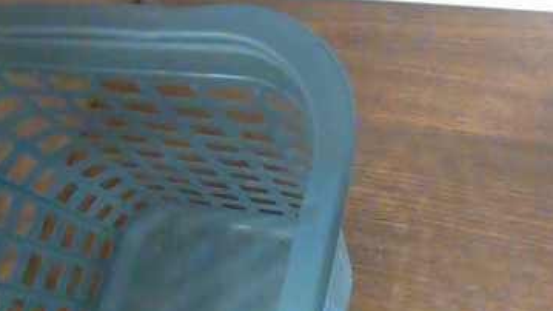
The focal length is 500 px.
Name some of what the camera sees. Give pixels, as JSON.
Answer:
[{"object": "grey mesh basket", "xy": [305, 114]}]

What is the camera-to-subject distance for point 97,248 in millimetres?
495

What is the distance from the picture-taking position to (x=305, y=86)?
20.9 centimetres

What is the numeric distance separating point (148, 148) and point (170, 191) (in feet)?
0.32

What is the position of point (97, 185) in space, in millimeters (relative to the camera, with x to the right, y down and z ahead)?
(-156, 28, 464)

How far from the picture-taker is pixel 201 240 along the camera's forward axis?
1.639 feet

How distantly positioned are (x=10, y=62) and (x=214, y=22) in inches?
5.33

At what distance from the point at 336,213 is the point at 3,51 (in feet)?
0.71

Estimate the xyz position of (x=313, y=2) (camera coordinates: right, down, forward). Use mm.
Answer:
(45, -179, 600)

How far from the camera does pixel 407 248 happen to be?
44.8cm

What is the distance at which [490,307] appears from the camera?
1.325 feet

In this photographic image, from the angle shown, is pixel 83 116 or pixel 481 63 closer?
pixel 83 116

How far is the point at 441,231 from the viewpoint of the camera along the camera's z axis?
44.4cm

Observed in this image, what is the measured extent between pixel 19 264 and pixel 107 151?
0.359 feet

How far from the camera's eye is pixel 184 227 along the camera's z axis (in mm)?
512

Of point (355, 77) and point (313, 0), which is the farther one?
point (313, 0)

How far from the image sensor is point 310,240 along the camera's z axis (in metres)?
0.18

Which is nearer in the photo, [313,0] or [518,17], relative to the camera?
[518,17]
